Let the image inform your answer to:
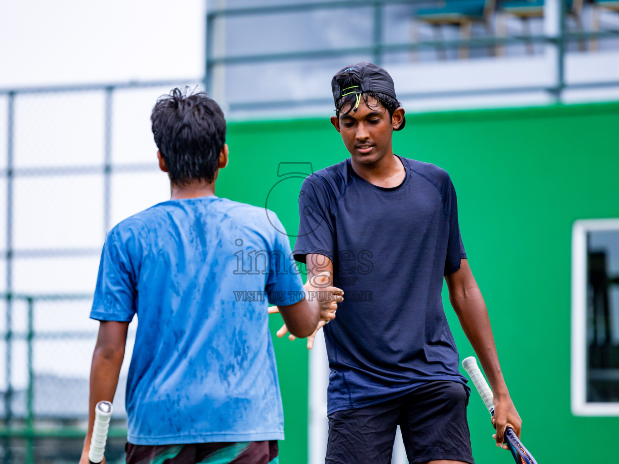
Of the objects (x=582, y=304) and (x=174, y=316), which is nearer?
(x=174, y=316)

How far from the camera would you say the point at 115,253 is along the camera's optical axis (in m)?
4.36

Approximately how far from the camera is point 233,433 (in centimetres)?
422

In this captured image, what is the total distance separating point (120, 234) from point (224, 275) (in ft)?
1.09

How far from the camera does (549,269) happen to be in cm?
1103

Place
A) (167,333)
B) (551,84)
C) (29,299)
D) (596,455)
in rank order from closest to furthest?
(167,333), (596,455), (551,84), (29,299)

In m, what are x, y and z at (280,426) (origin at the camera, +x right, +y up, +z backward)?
(-0.09, -0.59, -4.49)

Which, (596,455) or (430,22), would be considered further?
(430,22)

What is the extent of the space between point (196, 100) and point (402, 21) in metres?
13.1

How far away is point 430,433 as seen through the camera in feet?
17.4

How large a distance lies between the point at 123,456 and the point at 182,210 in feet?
36.6

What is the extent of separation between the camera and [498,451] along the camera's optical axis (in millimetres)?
10959

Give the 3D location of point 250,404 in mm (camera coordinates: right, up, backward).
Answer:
(-172, -498, -4284)

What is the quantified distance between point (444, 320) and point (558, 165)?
5.95 m

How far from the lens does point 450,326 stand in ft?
35.8

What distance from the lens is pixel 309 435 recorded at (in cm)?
1138

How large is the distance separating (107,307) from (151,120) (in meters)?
0.77

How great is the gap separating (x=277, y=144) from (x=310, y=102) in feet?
6.57

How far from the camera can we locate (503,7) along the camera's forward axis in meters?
17.7

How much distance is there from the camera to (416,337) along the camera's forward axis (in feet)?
17.3

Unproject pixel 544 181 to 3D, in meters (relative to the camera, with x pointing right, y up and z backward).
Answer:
(1.78, 0.38, -11.24)

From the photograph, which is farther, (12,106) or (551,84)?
(12,106)

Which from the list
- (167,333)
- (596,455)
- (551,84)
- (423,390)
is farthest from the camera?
(551,84)
